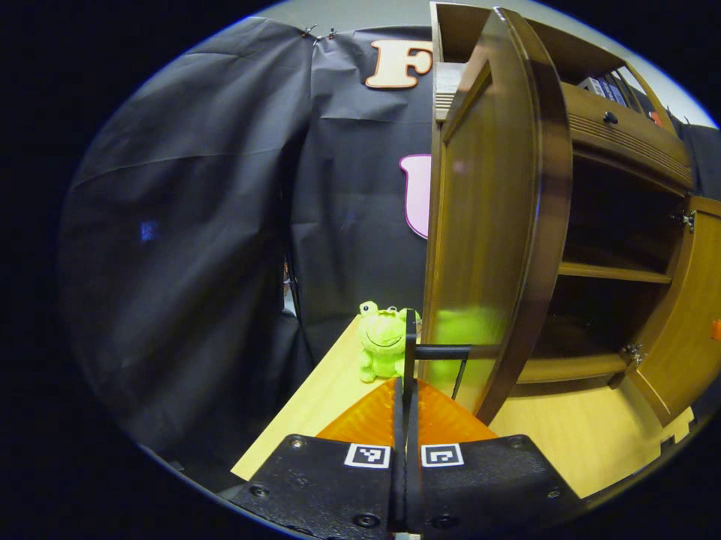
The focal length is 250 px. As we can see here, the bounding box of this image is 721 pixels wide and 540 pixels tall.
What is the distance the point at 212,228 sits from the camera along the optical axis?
0.42 m

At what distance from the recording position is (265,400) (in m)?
0.62

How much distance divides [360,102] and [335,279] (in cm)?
66.2

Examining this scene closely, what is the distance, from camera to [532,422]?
0.947 feet

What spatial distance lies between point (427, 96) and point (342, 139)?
32.5cm

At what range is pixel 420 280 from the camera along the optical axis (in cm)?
75.7

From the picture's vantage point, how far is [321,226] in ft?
2.30

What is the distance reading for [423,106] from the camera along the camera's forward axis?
0.58 metres

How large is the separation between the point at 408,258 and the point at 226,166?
0.59 metres

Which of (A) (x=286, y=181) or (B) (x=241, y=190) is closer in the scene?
(B) (x=241, y=190)

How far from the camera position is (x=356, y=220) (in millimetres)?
733

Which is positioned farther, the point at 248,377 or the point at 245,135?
the point at 248,377

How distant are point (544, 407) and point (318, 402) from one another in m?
0.50

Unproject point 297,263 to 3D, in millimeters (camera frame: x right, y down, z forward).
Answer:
(-186, -21, 692)

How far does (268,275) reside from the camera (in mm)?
615

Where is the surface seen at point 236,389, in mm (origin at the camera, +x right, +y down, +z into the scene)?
(-352, 351, 508)

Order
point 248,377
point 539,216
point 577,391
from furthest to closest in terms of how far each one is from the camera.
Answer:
1. point 248,377
2. point 577,391
3. point 539,216

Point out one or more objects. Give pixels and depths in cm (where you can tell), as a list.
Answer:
- table (587, 442)
- green frog plush (381, 341): 48.1 cm
